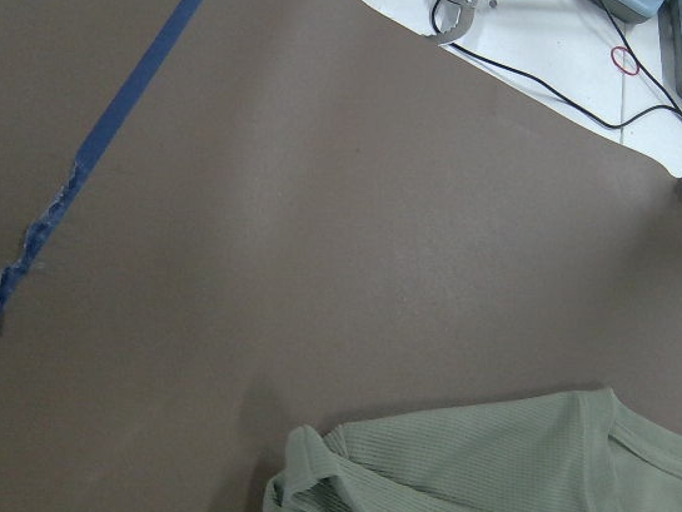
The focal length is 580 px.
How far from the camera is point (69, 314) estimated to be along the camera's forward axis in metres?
0.245

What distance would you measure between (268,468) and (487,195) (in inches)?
8.20

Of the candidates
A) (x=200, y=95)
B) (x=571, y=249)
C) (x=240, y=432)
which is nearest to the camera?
(x=240, y=432)

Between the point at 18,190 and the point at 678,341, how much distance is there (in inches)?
15.23

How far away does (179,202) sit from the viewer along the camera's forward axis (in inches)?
11.15

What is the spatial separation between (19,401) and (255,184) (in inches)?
5.66

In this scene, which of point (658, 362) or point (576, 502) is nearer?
point (576, 502)

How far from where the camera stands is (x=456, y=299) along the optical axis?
1.049ft

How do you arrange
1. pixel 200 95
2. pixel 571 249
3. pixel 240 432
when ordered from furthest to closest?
pixel 571 249
pixel 200 95
pixel 240 432

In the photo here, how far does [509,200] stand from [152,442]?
0.249 m

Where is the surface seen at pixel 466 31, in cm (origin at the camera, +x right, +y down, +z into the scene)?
(12.1, -21.7, 55.9)

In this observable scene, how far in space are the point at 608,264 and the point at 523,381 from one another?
0.377ft

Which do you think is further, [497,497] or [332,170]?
[332,170]

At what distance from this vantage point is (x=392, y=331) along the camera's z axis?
29.8 cm

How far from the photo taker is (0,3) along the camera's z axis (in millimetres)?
290

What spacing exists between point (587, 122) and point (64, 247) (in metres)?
0.534

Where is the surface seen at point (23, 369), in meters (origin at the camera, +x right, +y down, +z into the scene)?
(-0.124, 0.044, 0.230)

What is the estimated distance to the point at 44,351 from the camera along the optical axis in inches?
9.29

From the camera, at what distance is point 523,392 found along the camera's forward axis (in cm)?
31.2

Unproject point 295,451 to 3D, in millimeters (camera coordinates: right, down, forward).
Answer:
(-18, 80, 238)

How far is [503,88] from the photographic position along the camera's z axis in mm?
406

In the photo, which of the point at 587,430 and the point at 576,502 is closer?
the point at 576,502

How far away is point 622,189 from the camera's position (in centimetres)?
40.9
